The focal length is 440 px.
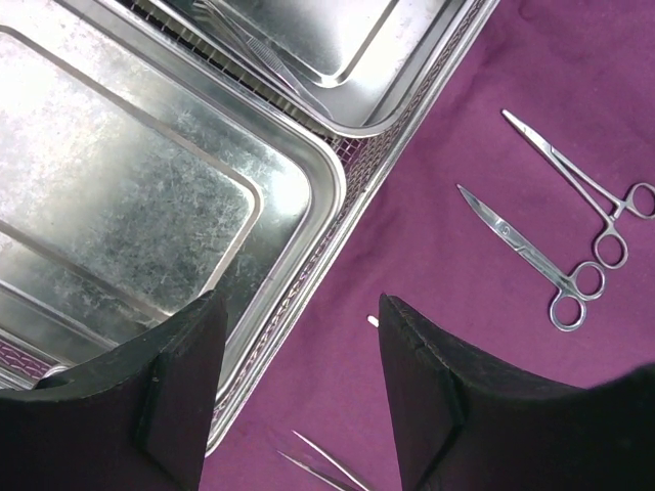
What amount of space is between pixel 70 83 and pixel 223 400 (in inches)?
7.36

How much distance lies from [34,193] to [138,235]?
5.8cm

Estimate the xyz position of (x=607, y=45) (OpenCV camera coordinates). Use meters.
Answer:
(0.193, -0.138, 0.312)

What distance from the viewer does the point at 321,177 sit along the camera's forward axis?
0.241 m

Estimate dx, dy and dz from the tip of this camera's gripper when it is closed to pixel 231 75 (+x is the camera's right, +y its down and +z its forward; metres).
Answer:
(-0.037, -0.101, 0.061)

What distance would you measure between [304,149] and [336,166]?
0.021m

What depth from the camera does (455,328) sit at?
0.297m

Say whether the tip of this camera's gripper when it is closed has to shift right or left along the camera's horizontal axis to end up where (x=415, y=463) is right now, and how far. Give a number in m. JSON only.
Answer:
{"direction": "right", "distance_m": 0.029}

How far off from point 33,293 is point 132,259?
56mm

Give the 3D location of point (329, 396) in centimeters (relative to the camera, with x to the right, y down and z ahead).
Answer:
(0.1, 9.6, 27.9)

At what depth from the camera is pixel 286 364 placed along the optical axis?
0.272m

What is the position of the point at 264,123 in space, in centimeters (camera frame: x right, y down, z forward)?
(-3.6, -6.9, 24.8)

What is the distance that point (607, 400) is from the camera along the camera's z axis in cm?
4.2

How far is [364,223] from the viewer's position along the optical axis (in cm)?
28.0

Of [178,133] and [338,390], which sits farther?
[338,390]

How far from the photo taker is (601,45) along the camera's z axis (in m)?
0.311

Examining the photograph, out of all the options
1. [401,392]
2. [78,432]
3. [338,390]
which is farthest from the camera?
[338,390]

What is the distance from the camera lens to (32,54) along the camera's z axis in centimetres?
22.8

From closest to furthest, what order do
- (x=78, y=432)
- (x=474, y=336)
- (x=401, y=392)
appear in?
1. (x=78, y=432)
2. (x=401, y=392)
3. (x=474, y=336)

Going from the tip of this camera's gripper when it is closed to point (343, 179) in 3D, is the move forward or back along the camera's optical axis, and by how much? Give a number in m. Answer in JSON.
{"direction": "forward", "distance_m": 0.075}

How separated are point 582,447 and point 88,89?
0.268 m

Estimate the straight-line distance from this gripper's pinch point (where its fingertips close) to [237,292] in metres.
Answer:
0.121

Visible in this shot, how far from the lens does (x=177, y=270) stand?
0.825ft

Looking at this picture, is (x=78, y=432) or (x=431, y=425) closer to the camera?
(x=78, y=432)

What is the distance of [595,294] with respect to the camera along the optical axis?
12.58 inches

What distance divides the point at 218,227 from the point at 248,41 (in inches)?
4.21

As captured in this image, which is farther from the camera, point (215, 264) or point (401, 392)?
point (215, 264)
